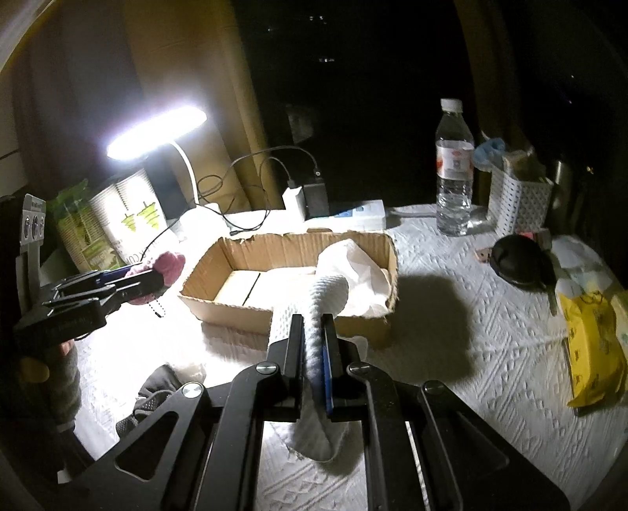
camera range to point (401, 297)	11.4 inches
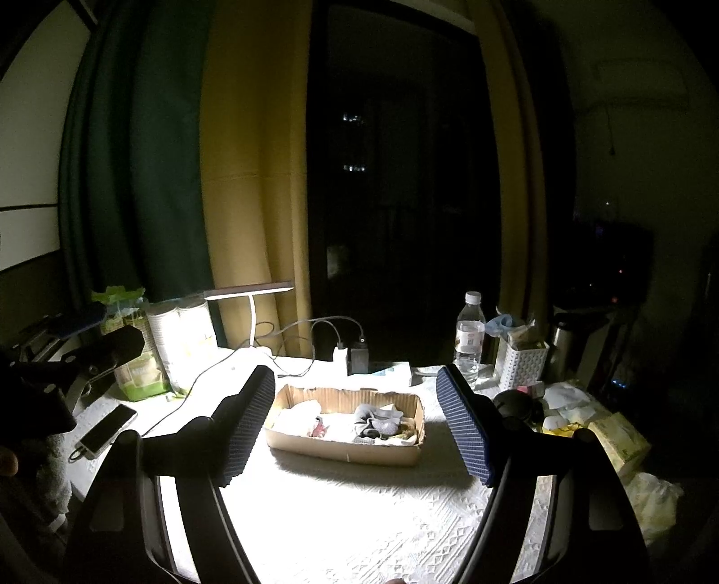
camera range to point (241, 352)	23.8 inches
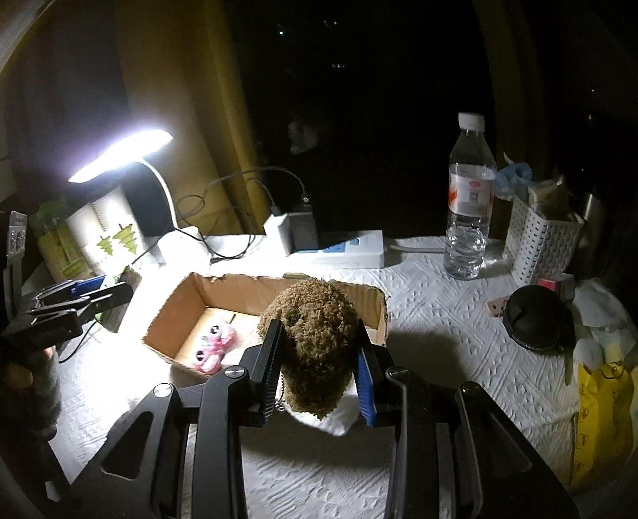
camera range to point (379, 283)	13.2 inches
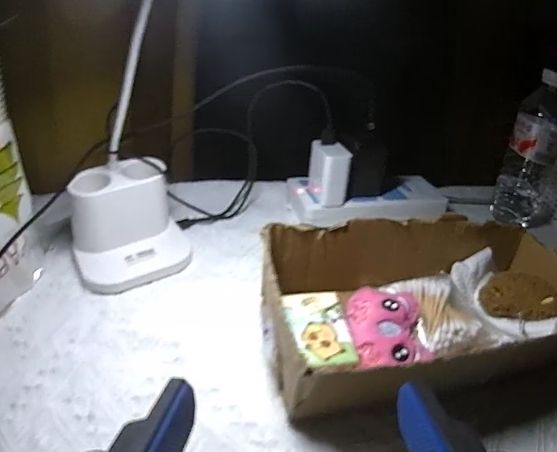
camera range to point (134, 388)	8.7 inches
